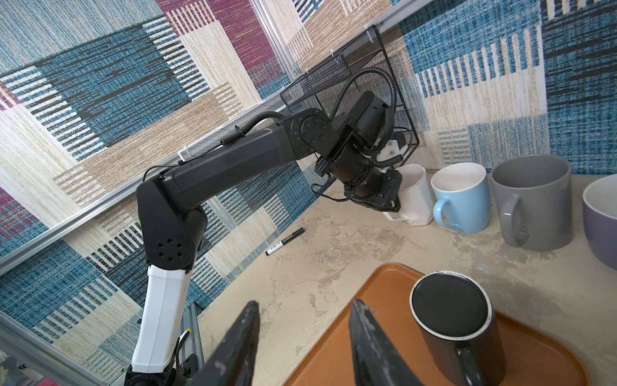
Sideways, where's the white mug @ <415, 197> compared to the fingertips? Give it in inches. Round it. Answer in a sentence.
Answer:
For the fingers to line up with the white mug @ <415, 197>, the hand should shift 9 in to the right.
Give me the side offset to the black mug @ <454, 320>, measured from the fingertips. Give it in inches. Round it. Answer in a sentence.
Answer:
Measured sideways from the fingers, the position of the black mug @ <454, 320> is 6 in to the right.
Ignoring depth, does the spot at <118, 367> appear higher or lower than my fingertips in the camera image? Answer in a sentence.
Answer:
In the camera image, the spot at <118, 367> appears lower than the fingertips.
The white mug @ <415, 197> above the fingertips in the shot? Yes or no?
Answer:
Yes.
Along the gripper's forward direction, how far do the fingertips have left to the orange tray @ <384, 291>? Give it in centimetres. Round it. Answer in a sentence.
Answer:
Along the gripper's pointing direction, the orange tray @ <384, 291> lies ahead of the fingertips by 22 cm.
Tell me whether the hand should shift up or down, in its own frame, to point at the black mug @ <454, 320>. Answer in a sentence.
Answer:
For pointing at the black mug @ <454, 320>, the required vertical shift in the gripper frame is down.
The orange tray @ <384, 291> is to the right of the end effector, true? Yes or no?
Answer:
Yes.
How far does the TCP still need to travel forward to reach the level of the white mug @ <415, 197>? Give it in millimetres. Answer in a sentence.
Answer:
The forward distance from the fingertips along the tool axis to the white mug @ <415, 197> is 324 mm.
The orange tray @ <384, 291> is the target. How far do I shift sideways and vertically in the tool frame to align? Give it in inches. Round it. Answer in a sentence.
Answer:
The alignment correction needed for the orange tray @ <384, 291> in the end effector's frame is 6 in to the right and 10 in down.
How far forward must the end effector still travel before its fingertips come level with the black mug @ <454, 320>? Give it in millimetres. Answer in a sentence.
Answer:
The forward distance from the fingertips along the tool axis to the black mug @ <454, 320> is 83 mm.
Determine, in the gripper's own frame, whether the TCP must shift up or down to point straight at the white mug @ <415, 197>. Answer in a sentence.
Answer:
In the tool frame, the vertical direction toward the white mug @ <415, 197> is down.
